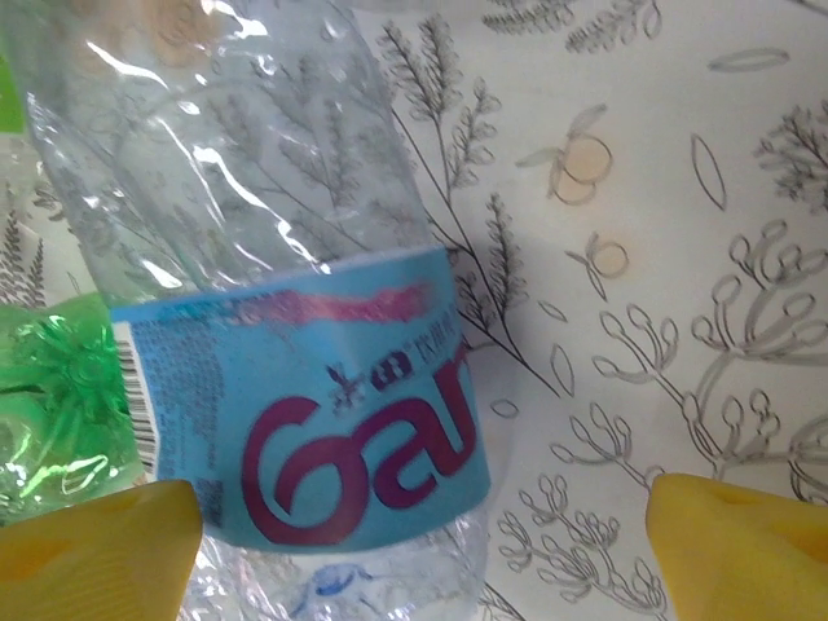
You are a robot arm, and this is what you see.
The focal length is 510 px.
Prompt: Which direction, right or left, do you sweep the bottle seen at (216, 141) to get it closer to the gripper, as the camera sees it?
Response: right

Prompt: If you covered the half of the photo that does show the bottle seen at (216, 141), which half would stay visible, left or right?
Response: right

